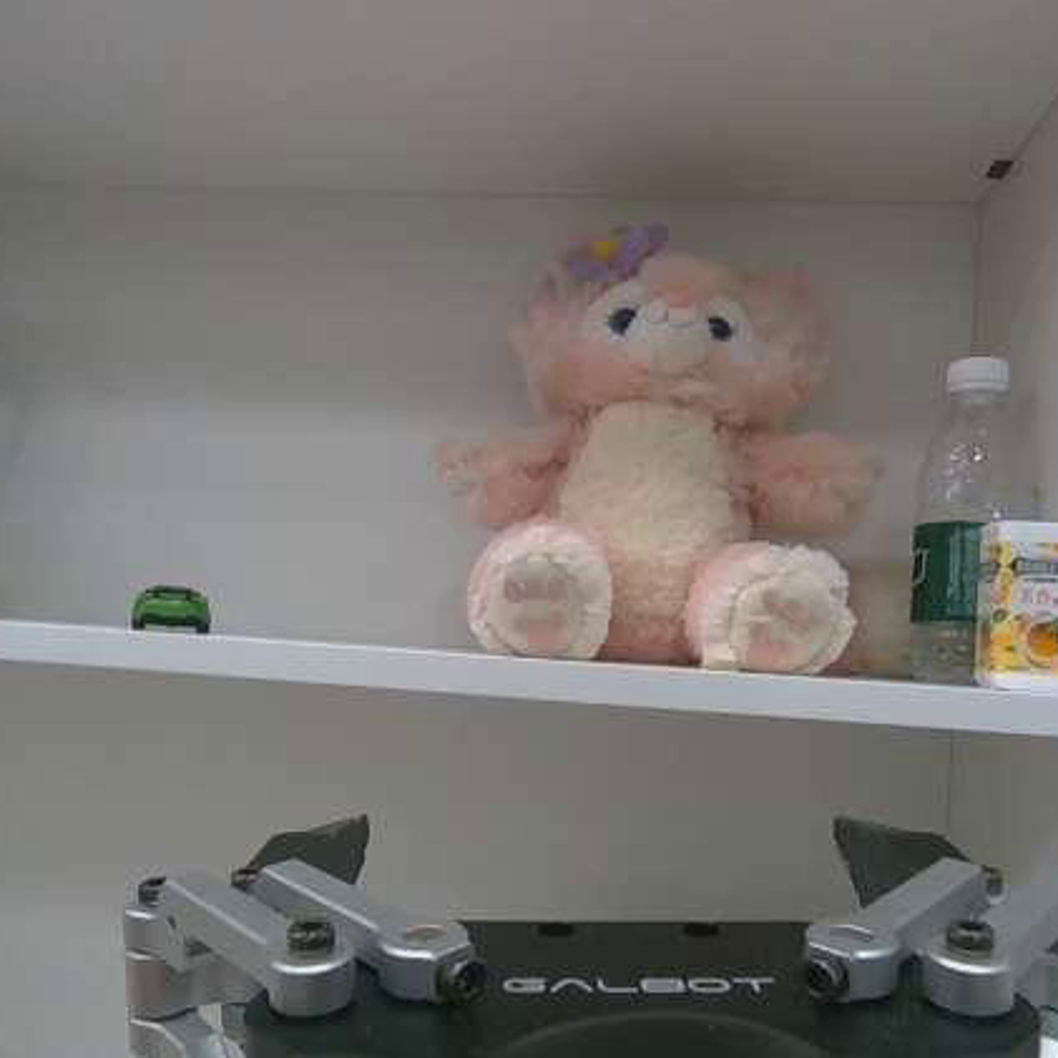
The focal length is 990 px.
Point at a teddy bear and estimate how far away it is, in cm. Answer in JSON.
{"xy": [672, 363], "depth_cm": 54.9}
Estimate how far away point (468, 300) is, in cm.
68.7
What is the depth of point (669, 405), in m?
0.554
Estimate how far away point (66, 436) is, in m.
0.712
